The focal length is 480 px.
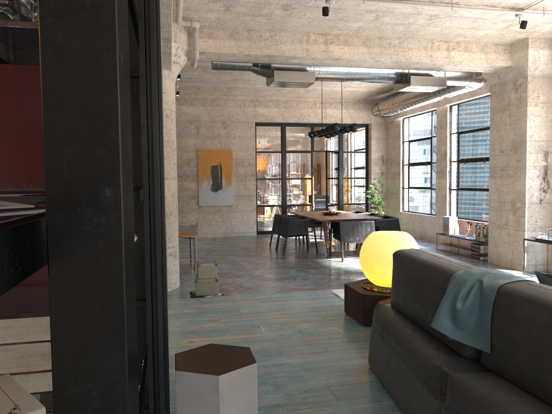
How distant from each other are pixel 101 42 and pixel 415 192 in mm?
12668

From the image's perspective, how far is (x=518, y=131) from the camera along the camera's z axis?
25.5ft

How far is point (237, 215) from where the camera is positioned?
42.8 feet

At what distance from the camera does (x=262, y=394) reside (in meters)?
2.38

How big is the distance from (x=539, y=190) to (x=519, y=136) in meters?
0.92

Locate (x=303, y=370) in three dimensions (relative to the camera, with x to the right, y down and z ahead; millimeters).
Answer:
(153, 916, 2686)

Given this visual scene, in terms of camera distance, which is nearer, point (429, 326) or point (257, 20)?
point (429, 326)

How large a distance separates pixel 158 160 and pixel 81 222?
3.12 ft

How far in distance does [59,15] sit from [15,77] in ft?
4.15

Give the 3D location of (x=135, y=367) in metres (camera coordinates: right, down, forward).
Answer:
(-0.10, 0.11, 0.32)

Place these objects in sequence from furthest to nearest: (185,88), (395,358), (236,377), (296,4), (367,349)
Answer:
1. (185,88)
2. (296,4)
3. (367,349)
4. (395,358)
5. (236,377)

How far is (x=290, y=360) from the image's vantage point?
9.27ft

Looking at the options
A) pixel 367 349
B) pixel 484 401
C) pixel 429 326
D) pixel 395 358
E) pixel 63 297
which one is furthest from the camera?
pixel 367 349

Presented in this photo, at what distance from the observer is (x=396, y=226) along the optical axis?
964cm

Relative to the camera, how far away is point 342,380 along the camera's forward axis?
2.54 m

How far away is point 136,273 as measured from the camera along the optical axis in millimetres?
2164

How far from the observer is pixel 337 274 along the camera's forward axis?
769 cm

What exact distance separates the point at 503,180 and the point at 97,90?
29.1ft

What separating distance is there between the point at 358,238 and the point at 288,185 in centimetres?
493

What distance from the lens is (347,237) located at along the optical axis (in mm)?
8876

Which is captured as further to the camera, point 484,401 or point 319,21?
point 319,21

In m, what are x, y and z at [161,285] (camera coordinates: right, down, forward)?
(-0.29, 0.20, 1.20)
